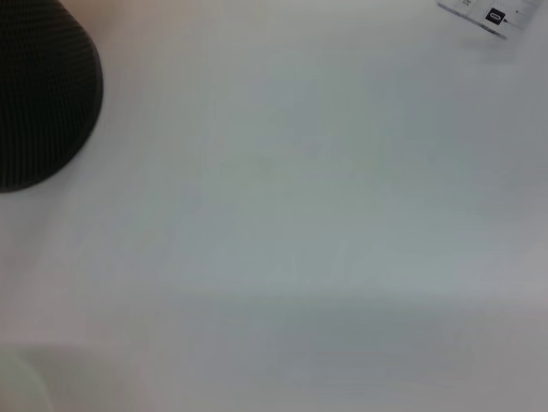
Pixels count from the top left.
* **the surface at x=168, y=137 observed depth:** 10 inches.
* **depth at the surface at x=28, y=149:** 9 inches.
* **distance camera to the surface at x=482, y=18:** 9 inches.
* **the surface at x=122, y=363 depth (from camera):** 9 inches.
